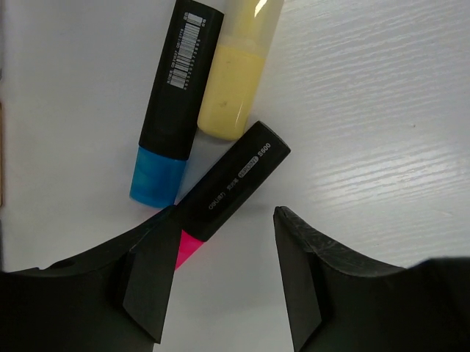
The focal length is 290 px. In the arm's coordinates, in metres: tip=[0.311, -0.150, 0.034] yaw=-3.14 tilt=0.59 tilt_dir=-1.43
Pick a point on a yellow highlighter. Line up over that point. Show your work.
Yellow highlighter: at (250, 20)
Going straight down, the gripper lands at: (227, 205)
Error right in the image ≈ 0.012 m
Error up in the image ≈ 0.090 m
Image right, in the arm's axes = (cos(yaw), sin(yaw)) = (cos(-3.14), sin(-3.14)) = (-1.000, -0.002)
Image up, in the arm's axes = (-sin(yaw), cos(yaw)) = (0.002, -1.000)
Move = error right · image right + error up · image up = 0.012 · (-1.000, -0.002) + 0.090 · (0.002, -1.000) = (-0.012, -0.090) m
New position = tip + move = (0.311, -0.150) + (-0.012, -0.090) = (0.299, -0.240) m
Distance to move = √((-0.012)² + (-0.090)²) = 0.091 m
Lined up already (within 0.02 m)? 0.091 ≥ 0.02, so no
